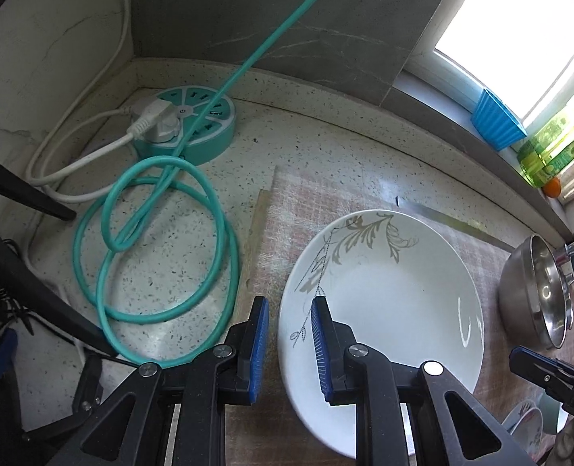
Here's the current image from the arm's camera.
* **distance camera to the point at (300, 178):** 21 cm.
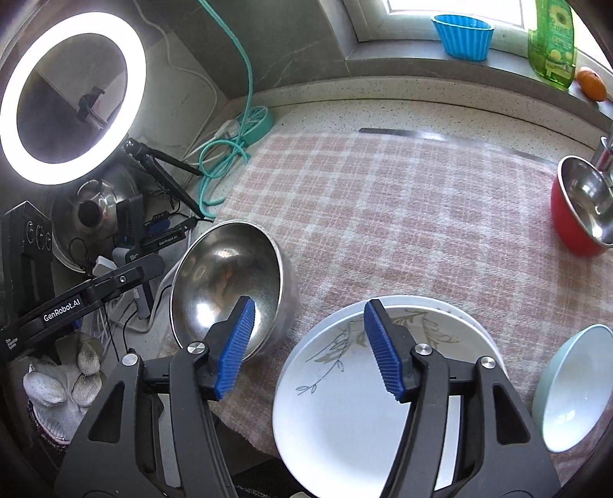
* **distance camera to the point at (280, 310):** 17 cm.
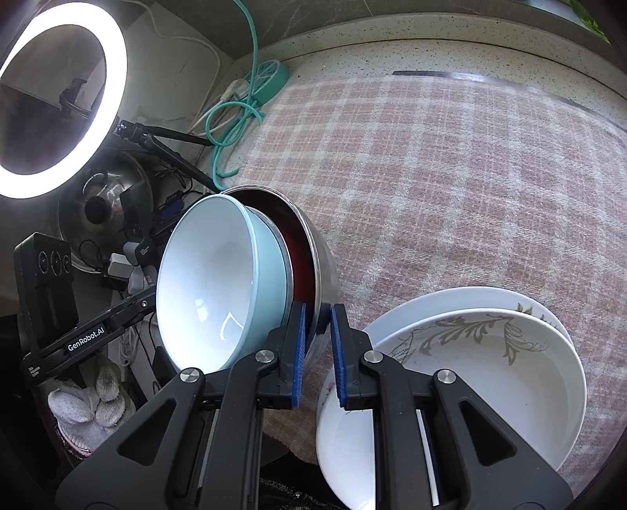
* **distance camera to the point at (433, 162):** 18 cm.
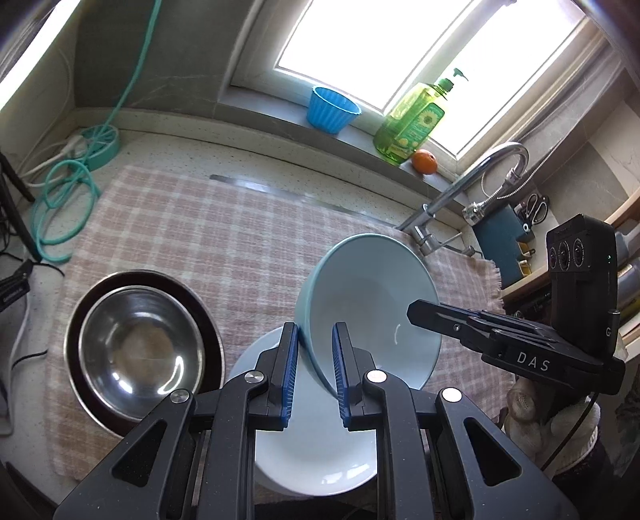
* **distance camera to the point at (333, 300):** 15 cm.
